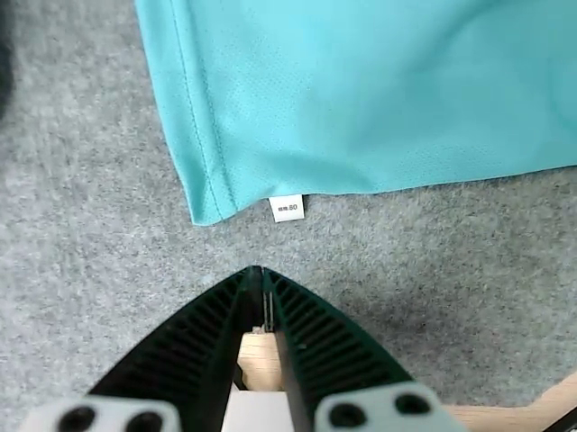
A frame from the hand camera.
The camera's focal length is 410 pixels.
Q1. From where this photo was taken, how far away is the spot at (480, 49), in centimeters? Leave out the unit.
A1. 16.0

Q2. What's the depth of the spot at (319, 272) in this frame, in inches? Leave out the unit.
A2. 8.0

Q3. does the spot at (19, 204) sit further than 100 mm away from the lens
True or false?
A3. True

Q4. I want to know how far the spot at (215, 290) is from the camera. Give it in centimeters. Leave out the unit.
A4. 11.7

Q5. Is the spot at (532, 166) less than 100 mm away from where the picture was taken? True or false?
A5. False

